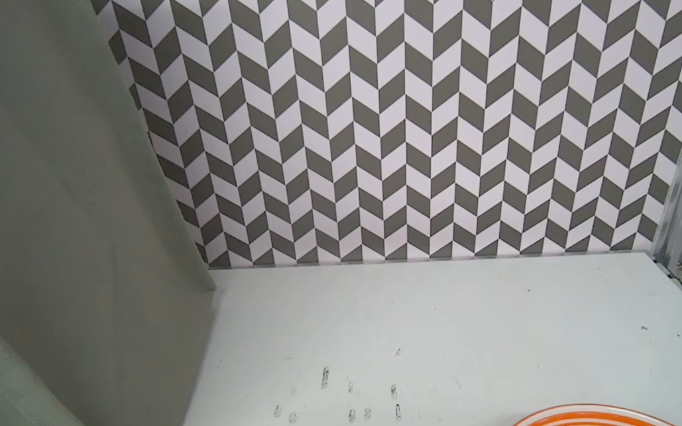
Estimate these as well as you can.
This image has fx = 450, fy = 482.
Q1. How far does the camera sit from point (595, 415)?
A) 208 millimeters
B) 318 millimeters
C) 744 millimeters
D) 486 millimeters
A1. A

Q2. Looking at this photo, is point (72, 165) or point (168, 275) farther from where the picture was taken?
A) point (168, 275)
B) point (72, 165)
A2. A

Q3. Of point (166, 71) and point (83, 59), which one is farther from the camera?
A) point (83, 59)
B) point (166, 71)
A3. B

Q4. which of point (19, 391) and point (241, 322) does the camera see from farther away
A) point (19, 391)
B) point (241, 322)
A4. B

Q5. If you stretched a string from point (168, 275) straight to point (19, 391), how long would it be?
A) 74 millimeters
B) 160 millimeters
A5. B

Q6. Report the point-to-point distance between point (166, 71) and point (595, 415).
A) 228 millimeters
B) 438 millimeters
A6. B

